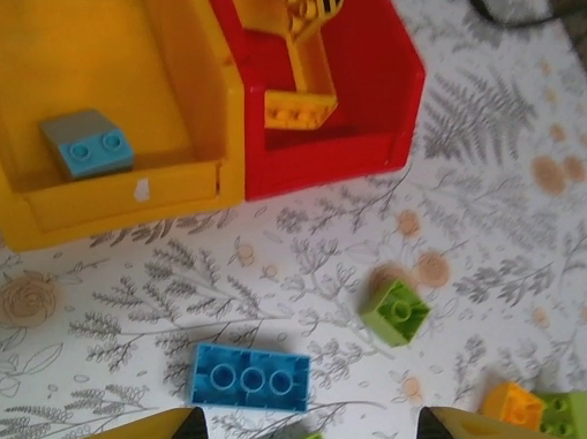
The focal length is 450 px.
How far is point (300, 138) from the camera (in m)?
0.315
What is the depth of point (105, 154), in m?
0.223
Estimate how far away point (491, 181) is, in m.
0.383
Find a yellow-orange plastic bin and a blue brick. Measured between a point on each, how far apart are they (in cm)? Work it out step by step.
Yellow-orange plastic bin: pixel (29, 55), depth ≈ 26.0 cm
Blue brick: pixel (232, 376), depth ≈ 23.7 cm
Offset in the image plane ≈ 21.9 cm
Depth offset = 26.0 − 23.7 = 2.3 cm
Total distance = √(offset in the image plane² + depth offset²) = √(21.9² + 2.3²) = 22.0 cm
